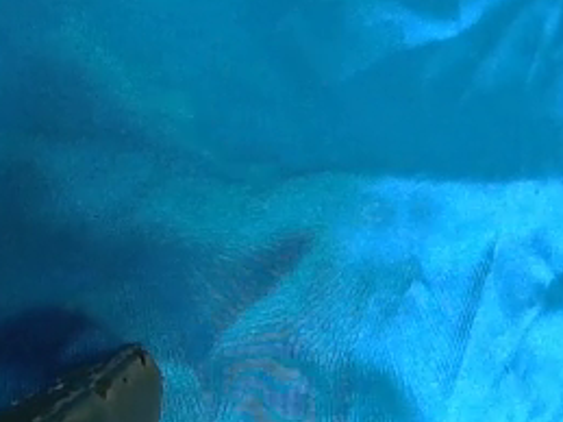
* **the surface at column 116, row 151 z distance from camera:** 14.8 centimetres
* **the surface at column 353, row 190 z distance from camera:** 18.7 centimetres
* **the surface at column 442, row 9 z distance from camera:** 19.8 centimetres
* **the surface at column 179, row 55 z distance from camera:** 15.4 centimetres
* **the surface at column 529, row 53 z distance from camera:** 22.5 centimetres
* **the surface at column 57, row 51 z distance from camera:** 13.9 centimetres
